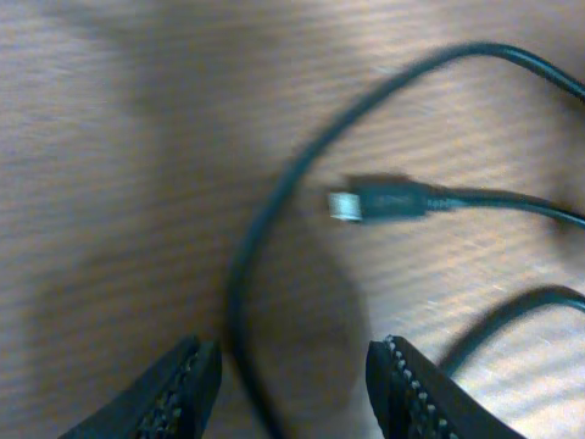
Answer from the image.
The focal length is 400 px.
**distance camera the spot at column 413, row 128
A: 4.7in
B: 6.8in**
A

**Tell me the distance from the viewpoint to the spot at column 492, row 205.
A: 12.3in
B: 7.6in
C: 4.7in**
C

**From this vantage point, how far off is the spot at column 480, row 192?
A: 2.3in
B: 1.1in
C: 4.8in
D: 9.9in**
C

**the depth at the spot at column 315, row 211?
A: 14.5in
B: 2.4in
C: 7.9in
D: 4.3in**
D

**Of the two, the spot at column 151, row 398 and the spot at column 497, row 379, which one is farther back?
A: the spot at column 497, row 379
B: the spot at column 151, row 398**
A

